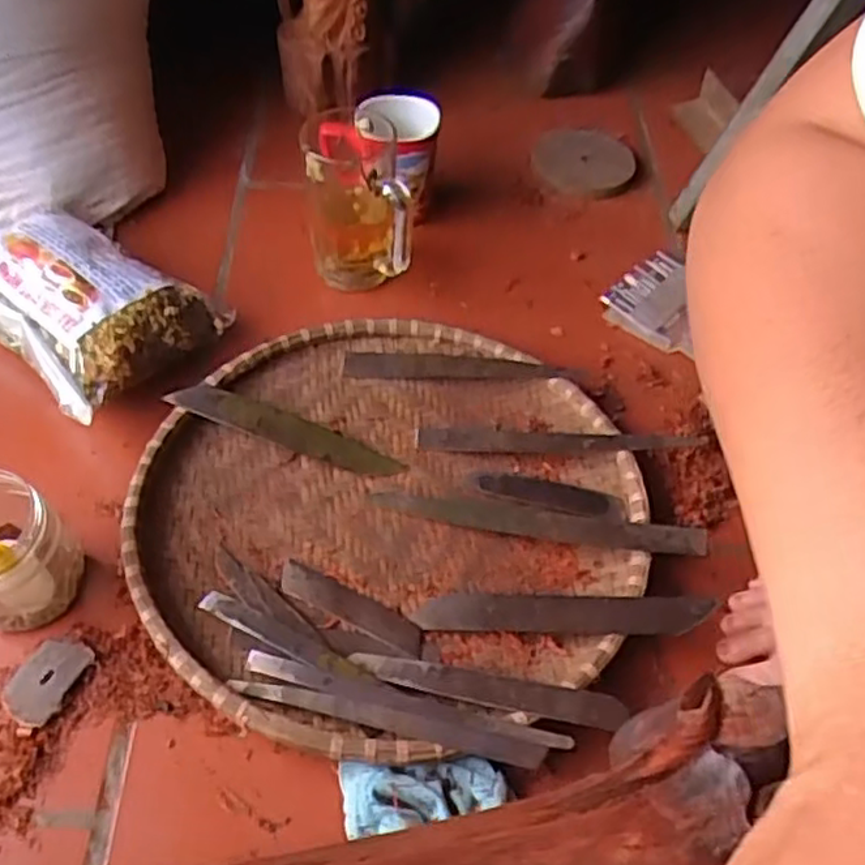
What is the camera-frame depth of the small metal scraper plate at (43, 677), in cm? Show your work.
Edge pixels: (77, 639), (14, 722)
Actual span across the view ≈ 6.4 cm
Span in pixels = sqrt((77 - 14)^2 + (722 - 639)^2) = 104 px
Focal length ≈ 800 px
Distance from the camera = focal length * actual span / span in pixels = 800 * 6.4 / 104 = 49.2 cm
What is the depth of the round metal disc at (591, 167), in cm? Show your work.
Edge pixels: (531, 162), (637, 162)
Actual span across the view ≈ 10.2 cm
Span in pixels = 637 - 531 = 106 px
Distance from the camera = focal length * actual span / span in pixels = 800 * 10.2 / 106 = 77.0 cm
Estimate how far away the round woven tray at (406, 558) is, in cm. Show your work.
Edge pixels: (119, 558), (652, 558)
Actual span across the view ≈ 36.2 cm
Span in pixels = 652 - 119 = 533 px
Distance from the camera = focal length * actual span / span in pixels = 800 * 36.2 / 533 = 54.3 cm
